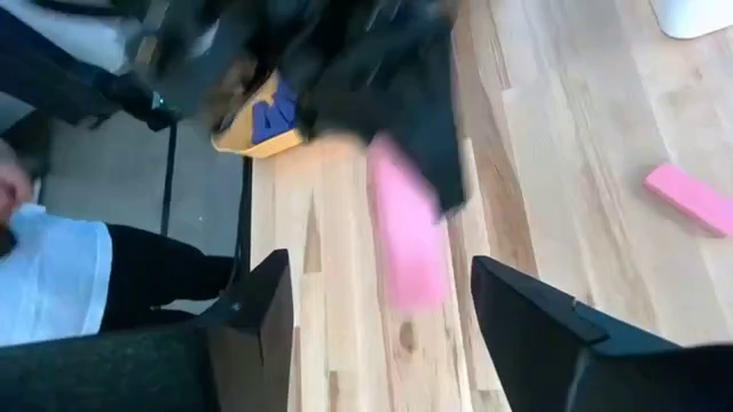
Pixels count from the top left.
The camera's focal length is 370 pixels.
the surface at [620, 299] z distance from camera ... 0.34 m
distance the surface at [537, 236] to the surface at [620, 299] ... 0.09 m
distant one of the surface at [570, 351], the surface at [243, 151] ... the surface at [243, 151]
depth of the surface at [672, 56] ... 0.37 m
camera range to the surface at [596, 234] ... 0.36 m
camera depth of the surface at [651, 177] ... 0.35 m
